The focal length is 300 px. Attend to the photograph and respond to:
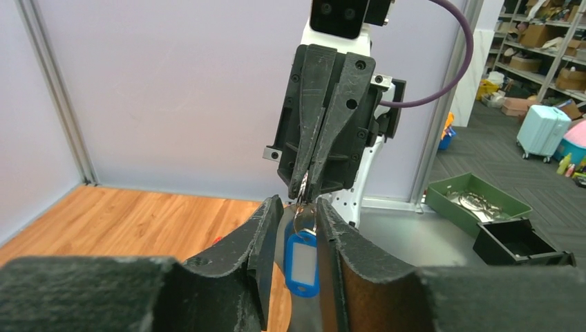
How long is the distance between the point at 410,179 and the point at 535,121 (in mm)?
3109

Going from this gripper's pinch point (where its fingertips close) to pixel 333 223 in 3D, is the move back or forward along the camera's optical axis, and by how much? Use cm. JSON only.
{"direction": "back", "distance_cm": 4.2}

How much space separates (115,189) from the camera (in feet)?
2.894

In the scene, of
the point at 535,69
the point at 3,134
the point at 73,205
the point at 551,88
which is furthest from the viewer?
the point at 535,69

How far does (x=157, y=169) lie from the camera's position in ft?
3.024

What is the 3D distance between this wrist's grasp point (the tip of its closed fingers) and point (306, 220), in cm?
1.3

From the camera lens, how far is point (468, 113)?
12.165 feet

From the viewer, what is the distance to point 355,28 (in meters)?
0.228

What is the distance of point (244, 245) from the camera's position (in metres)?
0.087

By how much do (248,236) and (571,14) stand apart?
17.936 feet

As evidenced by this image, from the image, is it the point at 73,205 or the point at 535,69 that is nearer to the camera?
the point at 73,205

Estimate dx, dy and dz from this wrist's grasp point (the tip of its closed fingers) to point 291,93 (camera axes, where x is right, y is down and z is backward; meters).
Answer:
(-0.004, -0.076, -0.082)

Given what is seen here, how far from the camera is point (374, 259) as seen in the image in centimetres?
7.6

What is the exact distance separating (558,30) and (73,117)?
5532 millimetres

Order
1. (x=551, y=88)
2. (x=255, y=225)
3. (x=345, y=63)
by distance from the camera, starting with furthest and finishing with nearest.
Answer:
(x=551, y=88), (x=345, y=63), (x=255, y=225)

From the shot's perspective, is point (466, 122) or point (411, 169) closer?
point (411, 169)

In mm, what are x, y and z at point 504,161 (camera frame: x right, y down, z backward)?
(2114, -77, -3043)

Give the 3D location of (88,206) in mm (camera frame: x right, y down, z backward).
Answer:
(-572, 102, -804)

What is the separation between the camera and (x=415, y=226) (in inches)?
31.88

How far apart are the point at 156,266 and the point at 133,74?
89.3 centimetres

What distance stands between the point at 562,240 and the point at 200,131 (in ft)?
8.161

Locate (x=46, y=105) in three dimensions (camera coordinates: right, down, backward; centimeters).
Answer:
(-66.9, -16.8, -78.4)

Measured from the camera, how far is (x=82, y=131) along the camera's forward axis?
34.33 inches

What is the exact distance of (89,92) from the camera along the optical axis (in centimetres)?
81.1

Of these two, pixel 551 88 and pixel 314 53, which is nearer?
pixel 314 53

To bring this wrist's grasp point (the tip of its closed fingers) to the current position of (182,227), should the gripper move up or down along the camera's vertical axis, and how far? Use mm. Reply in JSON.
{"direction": "down", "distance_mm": 132}

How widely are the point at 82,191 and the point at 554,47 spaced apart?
5418 millimetres
